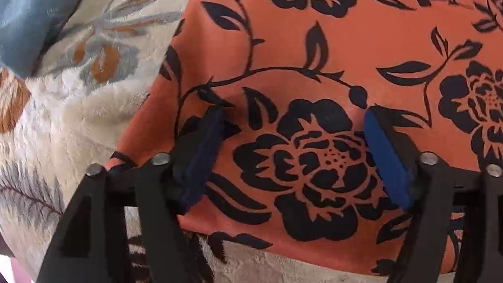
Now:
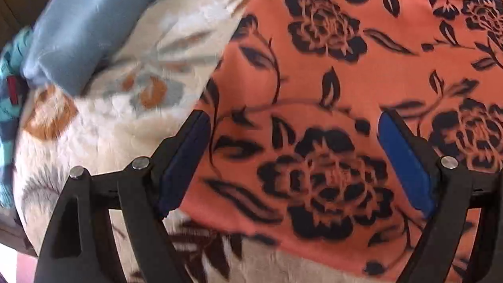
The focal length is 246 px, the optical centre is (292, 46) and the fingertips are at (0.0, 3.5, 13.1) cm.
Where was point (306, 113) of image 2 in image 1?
[289, 82]
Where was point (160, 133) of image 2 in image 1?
[112, 111]
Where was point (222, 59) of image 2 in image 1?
[183, 21]
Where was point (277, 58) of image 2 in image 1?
[248, 15]
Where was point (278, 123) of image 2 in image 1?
[254, 96]
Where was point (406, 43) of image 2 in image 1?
out of view
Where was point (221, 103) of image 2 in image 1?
[184, 76]
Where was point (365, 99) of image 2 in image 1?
[359, 61]
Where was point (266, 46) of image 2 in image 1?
[235, 0]
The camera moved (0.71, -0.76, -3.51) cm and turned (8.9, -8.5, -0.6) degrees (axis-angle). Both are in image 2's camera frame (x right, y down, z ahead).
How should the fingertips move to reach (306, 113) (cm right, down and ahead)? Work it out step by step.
Match in image 1: (289, 82)
Lens distortion: small
Without the rotation = (289, 82) rotated by (-8.9, 8.5, 0.6) degrees = (326, 123)
Disparity in x = 326 - 306 = 20 px
Pixels from centre = 326 - 292 = 34 px
Depth = (focal length * move right - pixels from centre * move ahead) / disparity = (246 * 0.71 - 34 * (-3.51)) / 20 = (174.66 - (-119.34)) / 20 = 294 / 20 = 14.7 cm
Right of the camera = (x - centre x) * depth / focal length = (306 - 292) * 14.7 / 246 = 0.8 cm
Down from the camera = (y - centre y) * depth / focal length = (113 - 46) * 14.7 / 246 = 4.0 cm
From the fingertips = (right, down, depth) - fingertips = (0.8, 4.0, 14.7) - (0.0, 3.5, 13.1) = (0.8, 0.5, 1.6) cm
Between the fingers? maybe
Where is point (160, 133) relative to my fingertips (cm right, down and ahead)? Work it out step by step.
Match in image 1: (112, 111)
Lens distortion: too large to triangulate
Depth by eye ~ 16.5 cm
Right of the camera ~ -10.4 cm
Down from the camera ~ 6.9 cm
From the fingertips = (right, down, depth) - fingertips = (-10.4, 6.9, 16.5) - (0.0, 3.5, 13.1) = (-10.4, 3.4, 3.4) cm
Between the fingers? no
